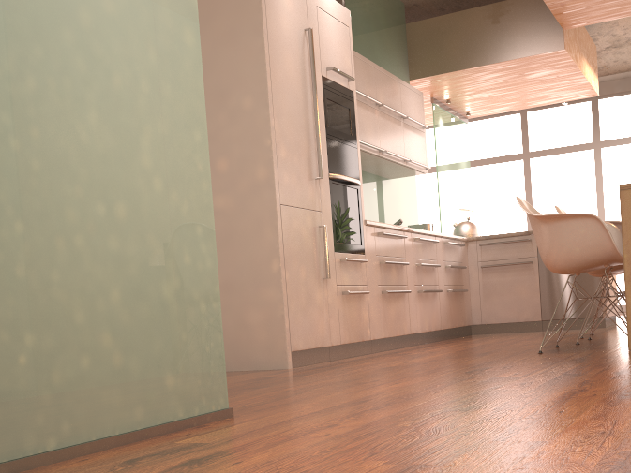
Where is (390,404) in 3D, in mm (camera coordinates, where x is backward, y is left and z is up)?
(-2435, -224, -501)

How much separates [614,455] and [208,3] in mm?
3951

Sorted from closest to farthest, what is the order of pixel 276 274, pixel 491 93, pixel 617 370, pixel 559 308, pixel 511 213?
pixel 617 370, pixel 276 274, pixel 559 308, pixel 491 93, pixel 511 213

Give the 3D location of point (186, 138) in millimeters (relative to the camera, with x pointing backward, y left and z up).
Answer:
(-2376, 360, 270)

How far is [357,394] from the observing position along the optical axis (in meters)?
2.79

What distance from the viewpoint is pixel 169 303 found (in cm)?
221

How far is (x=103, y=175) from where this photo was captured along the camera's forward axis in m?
2.05

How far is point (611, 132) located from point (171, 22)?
10754 millimetres

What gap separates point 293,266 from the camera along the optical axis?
15.2ft

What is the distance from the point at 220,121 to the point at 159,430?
288cm

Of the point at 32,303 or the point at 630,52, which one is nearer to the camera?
the point at 32,303

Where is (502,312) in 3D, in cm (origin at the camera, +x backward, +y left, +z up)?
(-746, -169, -69)

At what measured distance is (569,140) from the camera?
12317 mm

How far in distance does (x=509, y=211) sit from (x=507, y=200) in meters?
0.16

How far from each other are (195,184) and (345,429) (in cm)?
85

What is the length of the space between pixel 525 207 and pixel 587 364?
1.31m

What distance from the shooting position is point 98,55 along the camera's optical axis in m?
2.09

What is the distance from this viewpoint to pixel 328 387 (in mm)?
3163

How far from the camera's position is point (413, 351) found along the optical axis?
5.38 m

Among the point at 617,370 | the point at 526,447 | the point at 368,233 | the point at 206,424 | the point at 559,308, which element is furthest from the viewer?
the point at 559,308

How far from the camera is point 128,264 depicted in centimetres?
209

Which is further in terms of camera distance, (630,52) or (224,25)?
(630,52)

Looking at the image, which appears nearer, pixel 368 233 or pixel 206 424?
pixel 206 424
